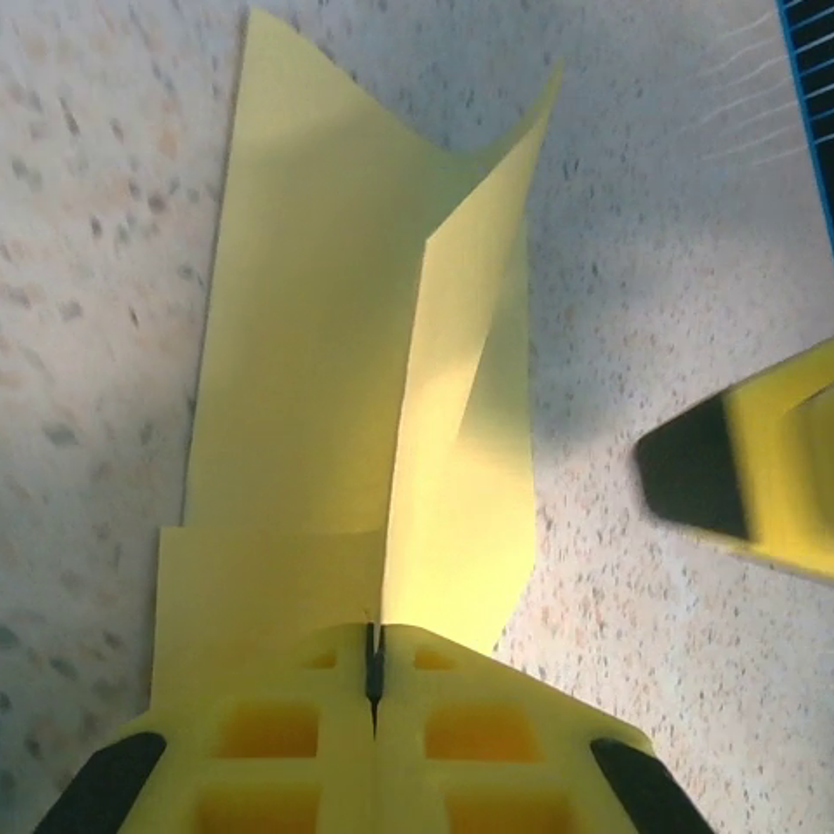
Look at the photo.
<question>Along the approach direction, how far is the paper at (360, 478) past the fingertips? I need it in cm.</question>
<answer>4.3</answer>
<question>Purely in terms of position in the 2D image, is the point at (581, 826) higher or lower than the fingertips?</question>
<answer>lower</answer>
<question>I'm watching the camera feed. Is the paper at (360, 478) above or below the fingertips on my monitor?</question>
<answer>above</answer>
